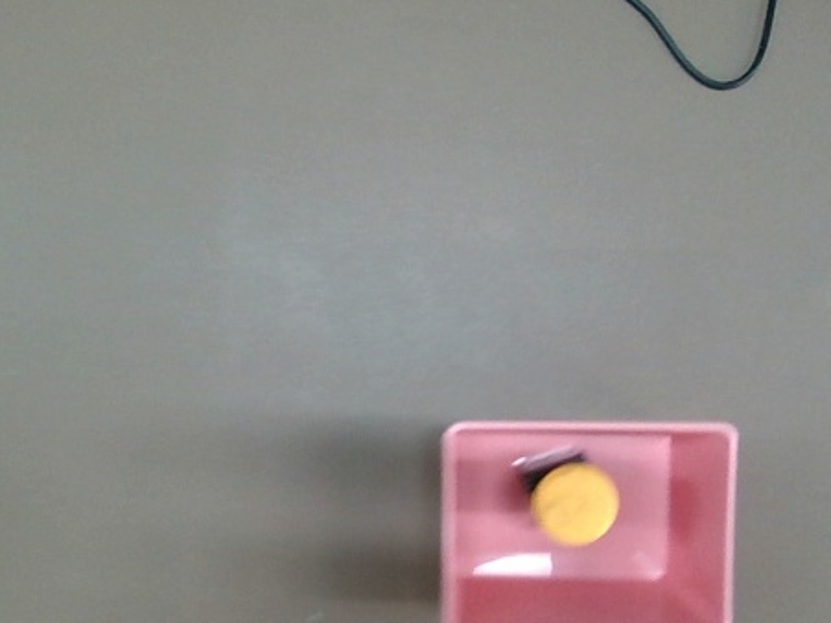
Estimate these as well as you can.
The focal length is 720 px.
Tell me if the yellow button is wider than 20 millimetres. Yes.
